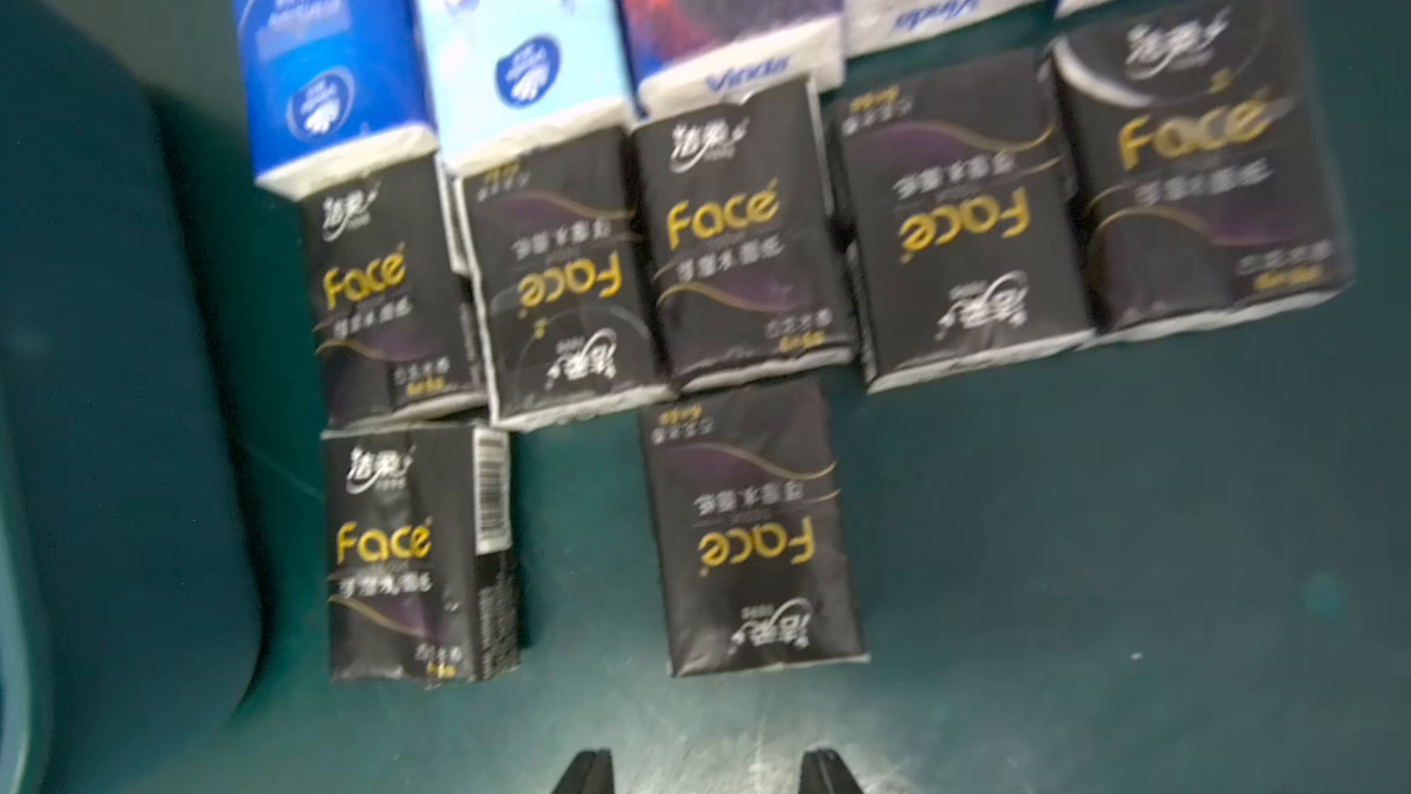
- Is the width of the black pack at (760, 607) above 2 centimetres?
- yes
- What's the depth to the black pack at (760, 607)?
- Close to 13.2 centimetres.
